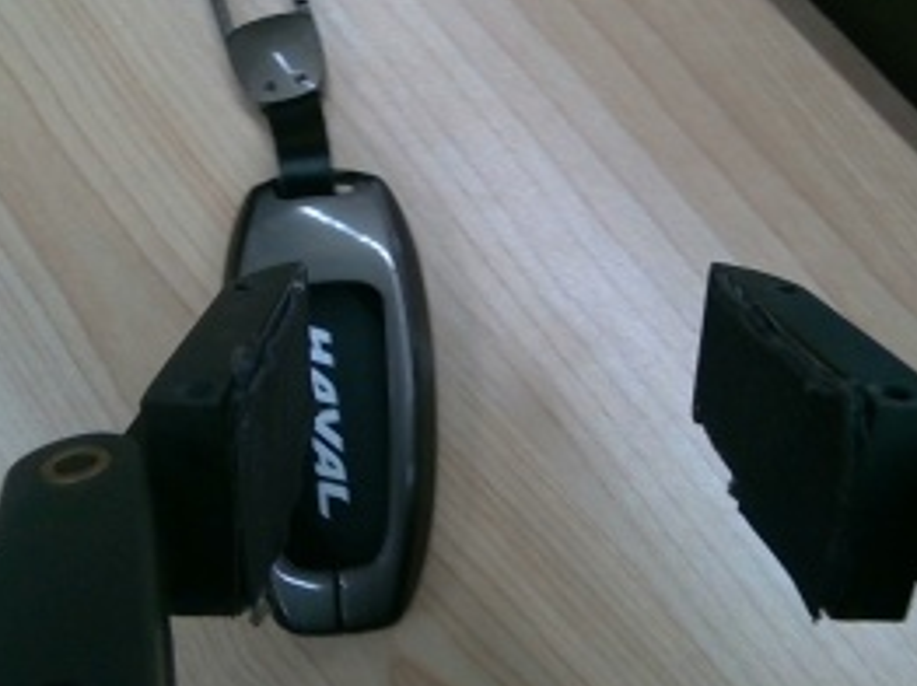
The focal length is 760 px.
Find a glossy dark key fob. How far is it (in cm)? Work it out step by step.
Pixel: (344, 572)
Opposite edges: (314, 197), (371, 627)
Size in pixels = sqrt((371 - 314)**2 + (627 - 197)**2) = 434 px
True size ~ 8.3 cm
Depth = focal length * true size / size in pixels = 760 * 8.3 / 434 = 14.5 cm
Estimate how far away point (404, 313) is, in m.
0.148
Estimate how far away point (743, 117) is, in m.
0.173
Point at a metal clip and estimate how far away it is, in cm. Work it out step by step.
Pixel: (274, 43)
Opposite edges: (225, 36), (305, 9)
Size in pixels = sqrt((305 - 225)**2 + (36 - 9)**2) = 84 px
True size ~ 1.9 cm
Depth = focal length * true size / size in pixels = 760 * 1.9 / 84 = 17.2 cm
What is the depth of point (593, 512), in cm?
15.7
